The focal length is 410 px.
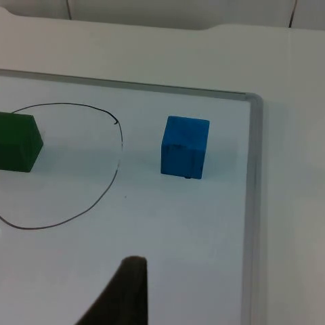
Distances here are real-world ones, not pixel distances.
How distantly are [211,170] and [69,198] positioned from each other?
0.561ft

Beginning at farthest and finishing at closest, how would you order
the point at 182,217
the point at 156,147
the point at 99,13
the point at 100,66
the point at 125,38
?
the point at 99,13
the point at 125,38
the point at 100,66
the point at 156,147
the point at 182,217

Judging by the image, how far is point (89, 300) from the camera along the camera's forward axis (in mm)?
391

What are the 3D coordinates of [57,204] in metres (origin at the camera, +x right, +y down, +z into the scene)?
(-0.118, 0.047, 0.468)

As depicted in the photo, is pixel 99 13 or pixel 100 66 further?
pixel 99 13

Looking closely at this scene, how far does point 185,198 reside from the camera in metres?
0.47

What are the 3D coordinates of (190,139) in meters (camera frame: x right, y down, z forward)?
(0.032, -0.025, 0.462)

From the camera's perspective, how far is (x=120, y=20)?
2.557 feet

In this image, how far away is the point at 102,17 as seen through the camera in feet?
2.56

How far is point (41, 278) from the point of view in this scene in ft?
1.33

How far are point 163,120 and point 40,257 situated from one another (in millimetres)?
245

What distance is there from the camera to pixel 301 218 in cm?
45.7

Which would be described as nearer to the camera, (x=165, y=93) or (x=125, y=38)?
(x=165, y=93)

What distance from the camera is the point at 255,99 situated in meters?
0.59

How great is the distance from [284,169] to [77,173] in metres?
0.25

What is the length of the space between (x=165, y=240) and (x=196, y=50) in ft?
1.22

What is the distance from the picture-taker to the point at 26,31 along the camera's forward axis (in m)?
0.72
